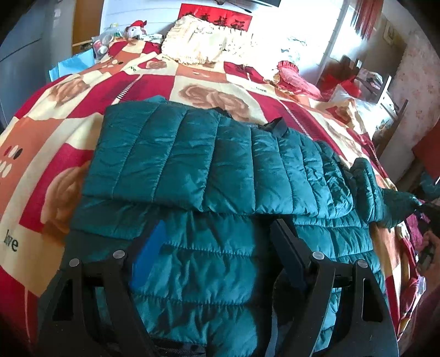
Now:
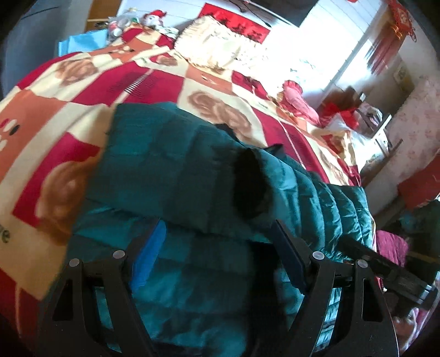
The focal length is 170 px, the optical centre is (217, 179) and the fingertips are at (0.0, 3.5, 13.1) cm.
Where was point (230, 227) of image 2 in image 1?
[228, 203]
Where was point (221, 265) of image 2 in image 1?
[222, 246]
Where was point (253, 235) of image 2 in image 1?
[255, 208]
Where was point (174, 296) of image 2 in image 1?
[170, 284]
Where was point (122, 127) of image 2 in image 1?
[109, 124]
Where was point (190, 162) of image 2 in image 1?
[180, 145]
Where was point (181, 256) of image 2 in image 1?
[177, 240]
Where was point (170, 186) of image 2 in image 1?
[160, 170]
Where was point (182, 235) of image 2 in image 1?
[177, 217]
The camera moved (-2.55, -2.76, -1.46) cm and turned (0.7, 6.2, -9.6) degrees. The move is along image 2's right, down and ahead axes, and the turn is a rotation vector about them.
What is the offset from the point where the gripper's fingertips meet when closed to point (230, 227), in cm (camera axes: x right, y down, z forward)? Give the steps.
In image 1: (228, 203)
Lens distortion: small
With the camera's turn undone = (228, 203) rotated by (-0.7, -6.2, 9.6) degrees = (205, 205)
Disparity in x = 205 - 230 = -25 px
Pixels from centre = 205 - 217 = -12 px
Depth = (focal length * move right - pixels from centre * move ahead) / disparity = (170 * (-2.55) - (-12) * (-1.46)) / (-25) = (-433.5 - 17.52) / (-25) = -451.02 / (-25) = 18.0 cm
Right of the camera ≈ 1.4 cm
Down from the camera ≈ 5.3 cm
From the fingertips = (right, down, depth) - fingertips = (1.4, 5.3, 18.0) - (0.0, 3.5, 13.1) = (1.4, 1.8, 4.9) cm
Between the fingers? no
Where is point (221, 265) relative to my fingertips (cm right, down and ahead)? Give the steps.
In image 1: (222, 246)
Lens distortion: small
With the camera's turn undone = (222, 246) rotated by (-0.7, -6.2, 9.6) degrees = (192, 247)
Disparity in x = 192 - 221 = -29 px
Pixels from centre = 192 - 217 = -25 px
Depth = (focal length * move right - pixels from centre * move ahead) / disparity = (170 * (-2.55) - (-25) * (-1.46)) / (-29) = (-433.5 - 36.5) / (-29) = -470 / (-29) = 16.2 cm
Right of the camera ≈ 0.4 cm
Down from the camera ≈ 9.1 cm
From the fingertips = (right, down, depth) - fingertips = (0.4, 9.1, 16.2) - (0.0, 3.5, 13.1) = (0.4, 5.6, 3.1) cm
Between the fingers? no
